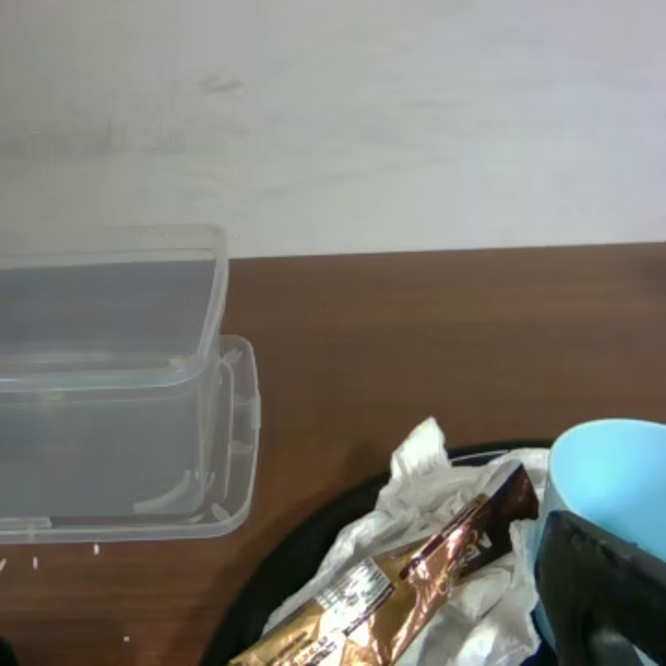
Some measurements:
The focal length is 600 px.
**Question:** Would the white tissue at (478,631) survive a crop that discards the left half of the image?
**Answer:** Yes

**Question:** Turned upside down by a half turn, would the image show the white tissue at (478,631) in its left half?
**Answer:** Yes

